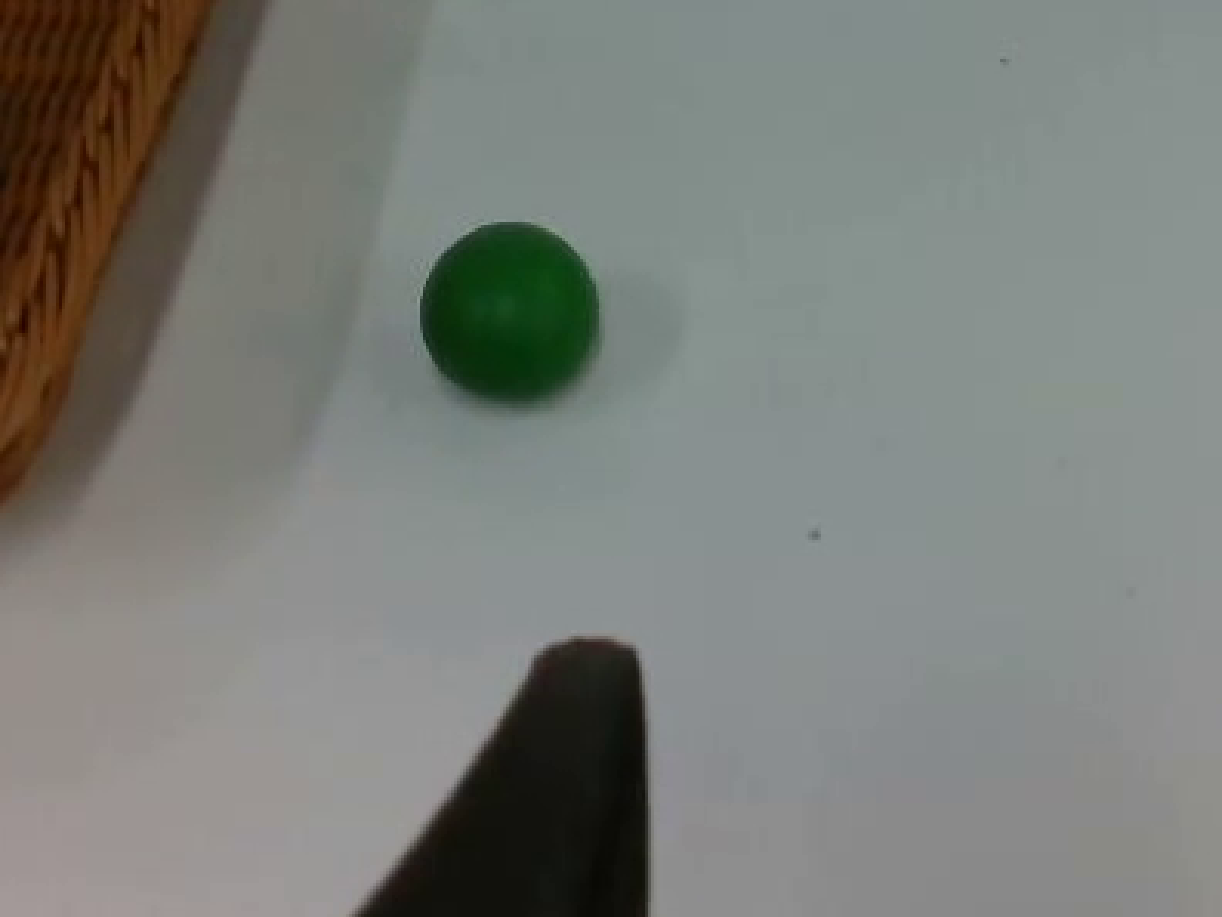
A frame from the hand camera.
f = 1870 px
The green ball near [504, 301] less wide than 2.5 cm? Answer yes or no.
no
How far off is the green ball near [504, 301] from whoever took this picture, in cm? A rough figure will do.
Roughly 45 cm from the viewpoint.
